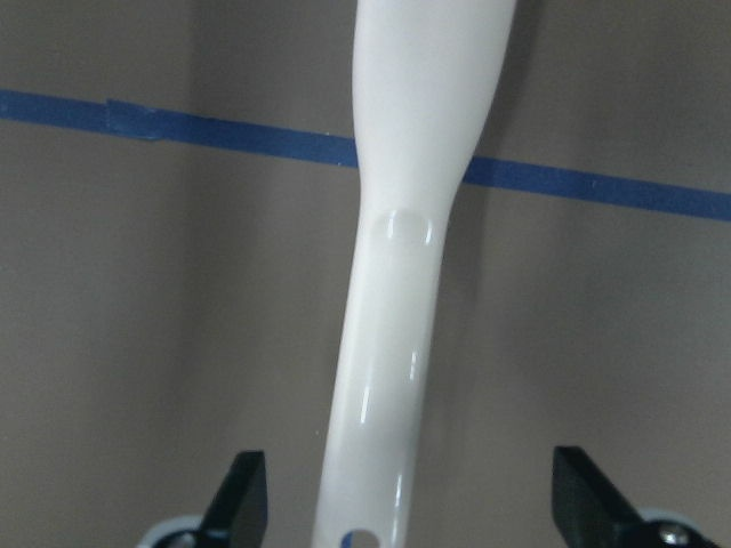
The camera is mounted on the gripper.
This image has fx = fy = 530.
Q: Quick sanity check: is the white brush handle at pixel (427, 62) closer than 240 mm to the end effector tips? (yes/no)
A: yes
